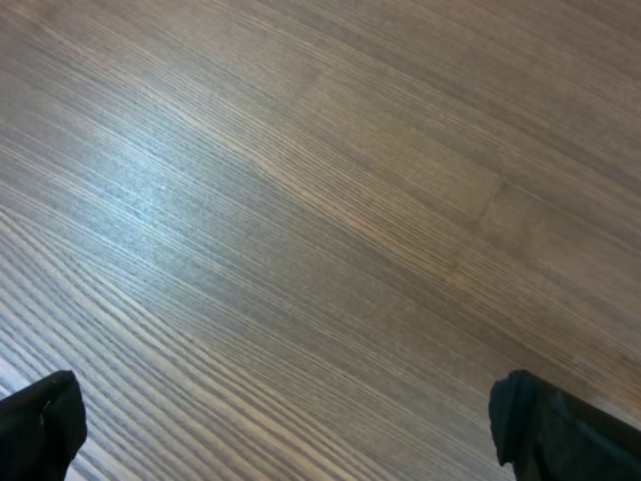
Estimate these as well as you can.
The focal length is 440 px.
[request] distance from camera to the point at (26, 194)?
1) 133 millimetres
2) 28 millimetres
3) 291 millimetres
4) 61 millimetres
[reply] 3) 291 millimetres
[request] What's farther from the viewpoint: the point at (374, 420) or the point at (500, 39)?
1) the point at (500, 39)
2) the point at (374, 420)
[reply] 1) the point at (500, 39)
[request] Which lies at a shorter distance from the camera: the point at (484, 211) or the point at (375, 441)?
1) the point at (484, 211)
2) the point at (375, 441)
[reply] 2) the point at (375, 441)
